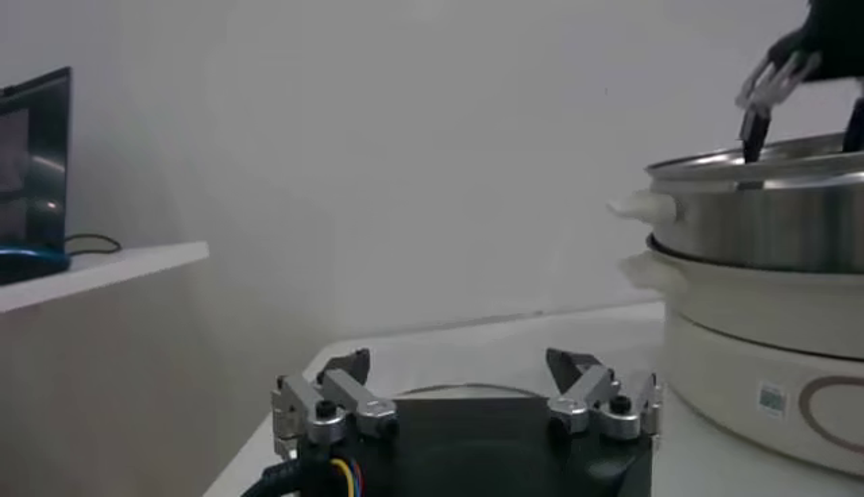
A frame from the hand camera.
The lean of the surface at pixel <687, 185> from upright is 0°.
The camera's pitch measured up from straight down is 81°.
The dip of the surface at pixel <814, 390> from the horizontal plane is 82°.
